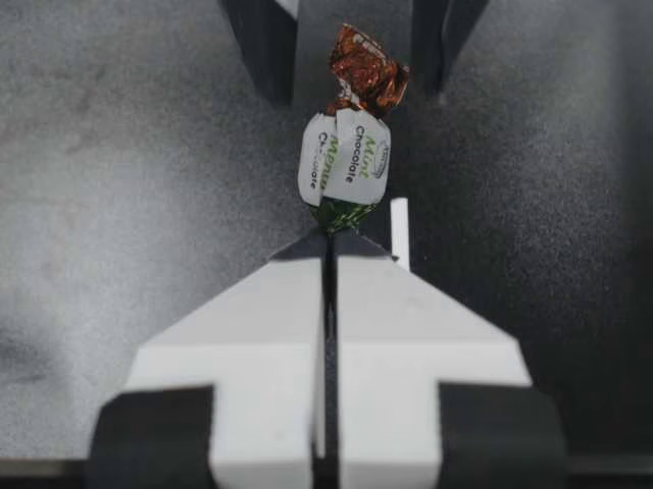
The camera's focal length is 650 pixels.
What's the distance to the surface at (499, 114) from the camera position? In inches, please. 14.7 inches
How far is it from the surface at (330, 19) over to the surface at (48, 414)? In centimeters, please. 28.0 centimeters
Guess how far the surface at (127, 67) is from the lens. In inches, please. 15.7 inches
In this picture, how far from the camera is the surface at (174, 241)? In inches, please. 14.5 inches
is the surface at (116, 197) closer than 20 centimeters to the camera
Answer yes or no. no
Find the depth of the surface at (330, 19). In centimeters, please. 39.6 centimeters
